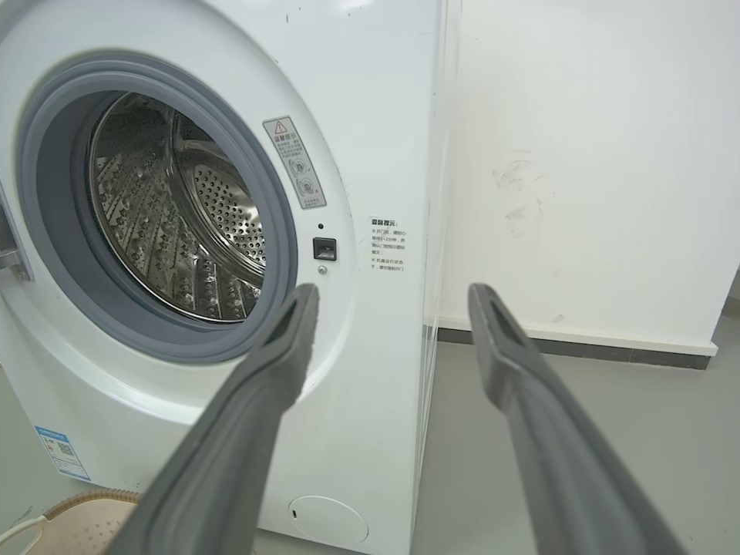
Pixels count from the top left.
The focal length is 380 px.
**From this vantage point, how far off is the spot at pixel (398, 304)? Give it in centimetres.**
~35.3 cm.

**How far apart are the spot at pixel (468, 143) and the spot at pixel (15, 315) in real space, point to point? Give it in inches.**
~33.1 in.

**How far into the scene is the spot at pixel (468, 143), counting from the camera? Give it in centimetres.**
~83.7 cm.

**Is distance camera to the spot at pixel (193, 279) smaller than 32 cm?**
No.

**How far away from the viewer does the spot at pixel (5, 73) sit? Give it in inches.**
~14.9 in.

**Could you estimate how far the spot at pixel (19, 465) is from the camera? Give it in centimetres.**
~70.8 cm.

